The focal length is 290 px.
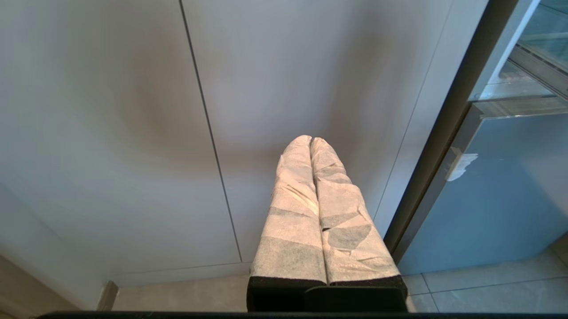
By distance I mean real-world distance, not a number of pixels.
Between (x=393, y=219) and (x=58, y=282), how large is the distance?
1072 mm

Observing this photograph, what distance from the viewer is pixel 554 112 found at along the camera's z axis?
595 mm

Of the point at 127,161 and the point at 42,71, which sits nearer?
the point at 42,71

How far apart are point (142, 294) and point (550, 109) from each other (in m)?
1.353

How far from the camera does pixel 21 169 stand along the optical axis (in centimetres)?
63.7

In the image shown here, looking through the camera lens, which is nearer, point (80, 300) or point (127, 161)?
point (127, 161)

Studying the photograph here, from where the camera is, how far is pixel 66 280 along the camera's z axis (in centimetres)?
86.6

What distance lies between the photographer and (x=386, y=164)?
2.547 ft

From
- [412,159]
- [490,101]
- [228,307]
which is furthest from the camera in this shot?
[228,307]

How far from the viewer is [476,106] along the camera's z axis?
24.03 inches

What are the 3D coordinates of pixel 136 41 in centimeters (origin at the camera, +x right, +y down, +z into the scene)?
(-24.4, -20.0, 47.5)

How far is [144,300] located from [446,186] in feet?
3.592

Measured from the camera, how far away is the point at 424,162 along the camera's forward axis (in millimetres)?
795

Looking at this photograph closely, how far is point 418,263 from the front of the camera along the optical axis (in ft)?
3.541

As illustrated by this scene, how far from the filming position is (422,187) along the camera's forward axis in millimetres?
823

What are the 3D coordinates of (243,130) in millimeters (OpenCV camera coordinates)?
(-87, -71, 632)

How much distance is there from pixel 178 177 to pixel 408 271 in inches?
36.98

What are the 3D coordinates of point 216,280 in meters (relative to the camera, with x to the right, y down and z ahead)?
(-0.263, 0.464, 1.127)

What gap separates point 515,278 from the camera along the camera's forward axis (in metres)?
1.118

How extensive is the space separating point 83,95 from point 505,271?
59.32 inches

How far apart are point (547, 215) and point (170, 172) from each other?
1.158 metres

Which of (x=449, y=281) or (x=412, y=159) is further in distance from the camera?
(x=449, y=281)

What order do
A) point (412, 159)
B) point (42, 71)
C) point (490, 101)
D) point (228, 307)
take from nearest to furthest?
point (42, 71)
point (490, 101)
point (412, 159)
point (228, 307)
